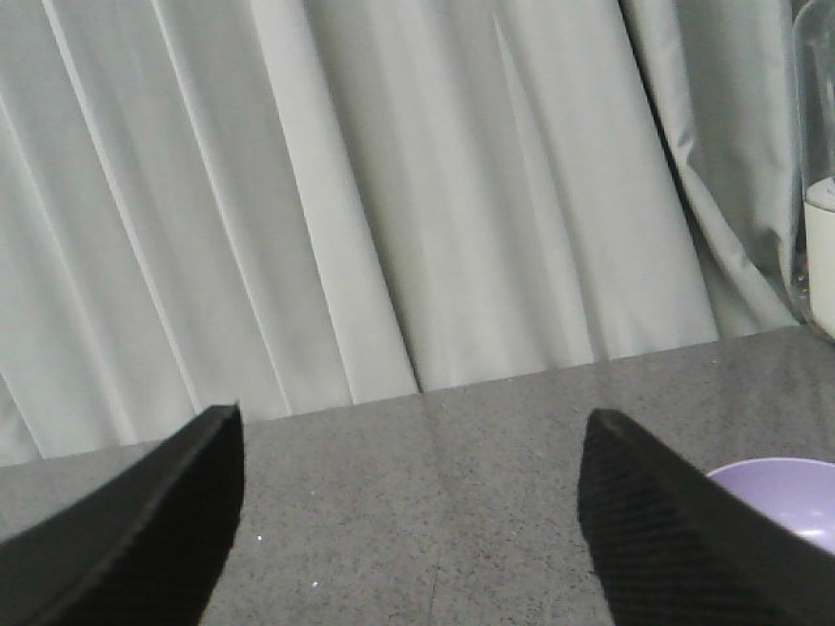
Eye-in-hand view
> Which way must you shift to be aligned with the bowl: left or right?
A: left
B: right
B
> would 50cm of forward travel leave the gripper short of the bowl
A: No
B: Yes
A
> how far up or down should you move the gripper, in its own frame, to line up on the bowl?
A: 22.3cm up
B: 22.3cm down
B
